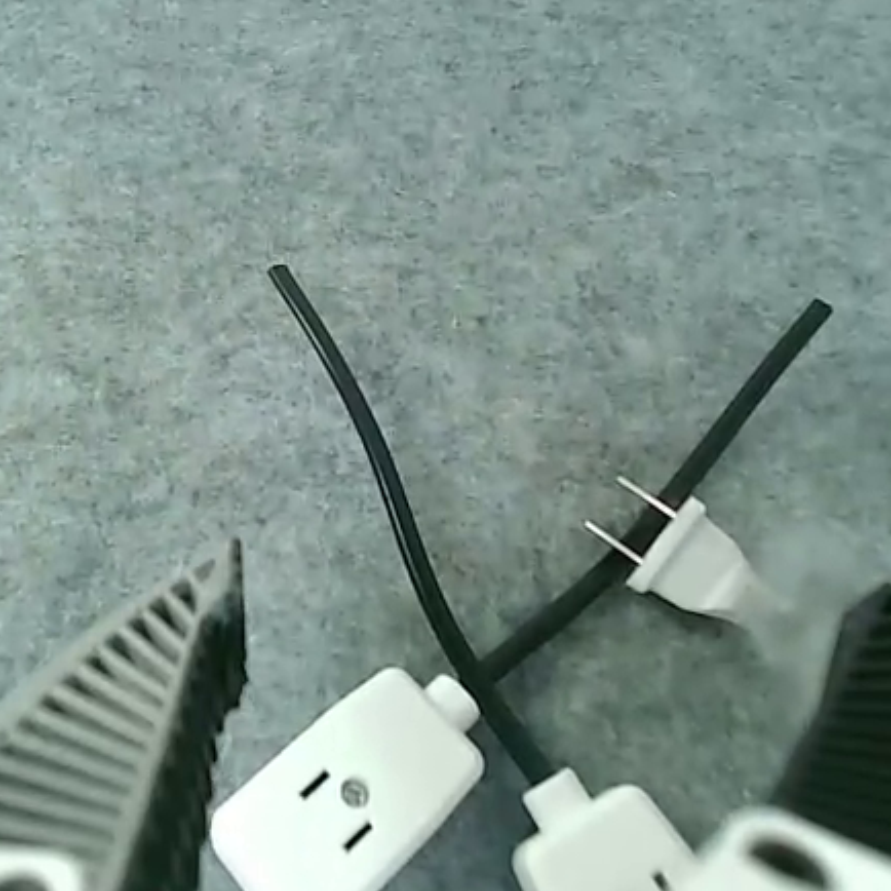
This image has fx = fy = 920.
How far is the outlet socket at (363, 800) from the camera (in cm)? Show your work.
Physical span ≈ 3.0 cm
Edges: (303, 733), (412, 856)
Span in pixels = √((412 - 303)² + (856 - 733)²) = 164 px
Distance = focal length · physical span / span in pixels = 920 · 3.0 / 164 = 16.8 cm
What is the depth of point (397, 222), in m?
0.263
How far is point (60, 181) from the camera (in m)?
0.273
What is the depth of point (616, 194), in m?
0.265
